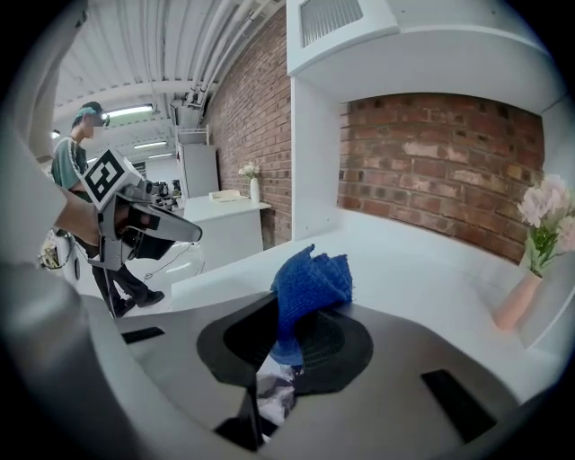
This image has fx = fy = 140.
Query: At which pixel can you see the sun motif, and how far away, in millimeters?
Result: not in view
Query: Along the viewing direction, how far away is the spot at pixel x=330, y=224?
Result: approx. 562 mm
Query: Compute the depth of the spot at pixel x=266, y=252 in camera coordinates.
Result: approx. 386 mm
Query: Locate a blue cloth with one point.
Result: x=309, y=280
